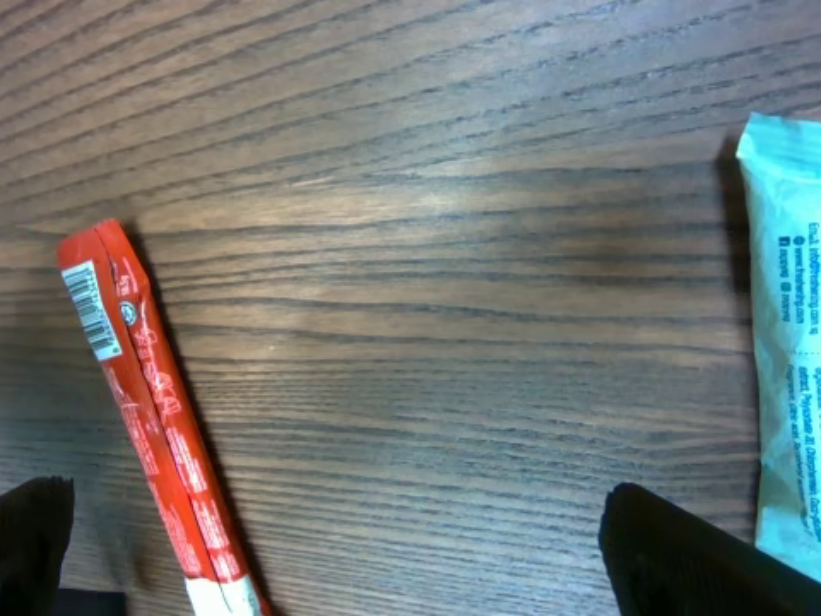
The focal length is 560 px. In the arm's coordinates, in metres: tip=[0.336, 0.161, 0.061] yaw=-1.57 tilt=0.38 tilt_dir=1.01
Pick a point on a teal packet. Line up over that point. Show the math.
Teal packet: pixel (816, 165)
Going straight down, the gripper lands at: (416, 377)
Gap right in the picture ~ 0.077 m
Gap up in the picture ~ 0.059 m
Picture right, in the arm's axes = (cos(yaw), sin(yaw)) = (cos(-1.57), sin(-1.57)) = (0.001, -1.000)
Picture up, in the arm's axes = (-sin(yaw), cos(yaw)) = (1.000, 0.001)
Move = gap right * picture right + gap up * picture up = 0.077 * (0.001, -1.000) + 0.059 * (1.000, 0.001) = (0.059, -0.077) m
Goal = tip + move = (0.336, 0.161) + (0.059, -0.077) = (0.395, 0.084) m
Length of the move = sqrt(0.059**2 + (-0.077)**2) = 0.097 m
Lined up already (within 0.02 m)? 0.097 >= 0.02, so no
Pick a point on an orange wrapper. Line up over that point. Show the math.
Orange wrapper: pixel (106, 279)
Going straight down, the gripper lands at: (416, 377)
Gap right in the picture ~ -0.099 m
Gap up in the picture ~ 0.023 m
Picture right, in the arm's axes = (cos(yaw), sin(yaw)) = (cos(-1.57), sin(-1.57)) = (0.001, -1.000)
Picture up, in the arm's axes = (-sin(yaw), cos(yaw)) = (1.000, 0.001)
Move = gap right * picture right + gap up * picture up = -0.099 * (0.001, -1.000) + 0.023 * (1.000, 0.001) = (0.023, 0.099) m
Goal = tip + move = (0.336, 0.161) + (0.023, 0.099) = (0.359, 0.260) m
Length of the move = sqrt(0.023**2 + 0.099**2) = 0.102 m
Lined up already (within 0.02 m)? 0.102 >= 0.02, so no
